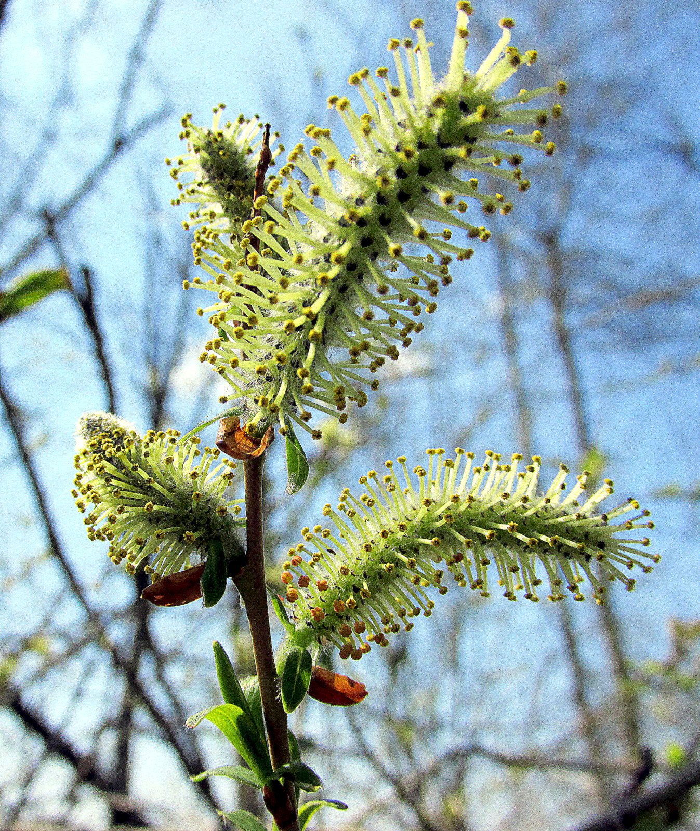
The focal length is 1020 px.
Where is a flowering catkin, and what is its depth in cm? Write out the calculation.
Location: (458, 541)
Edges: (282, 577), (648, 511)
Span in pixels = √((648 − 282)² + (577 − 511)²) = 372 px
Actual span ≈ 4.2 cm
Depth = focal length × actual span / span in pixels = 1020 × 4.2 / 372 = 11.5 cm
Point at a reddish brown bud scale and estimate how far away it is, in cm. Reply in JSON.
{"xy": [176, 588], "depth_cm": 10.9}
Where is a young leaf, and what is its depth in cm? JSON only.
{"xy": [229, 681], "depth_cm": 10.9}
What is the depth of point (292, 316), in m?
0.10
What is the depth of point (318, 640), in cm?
11.2
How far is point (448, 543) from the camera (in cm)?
11.4
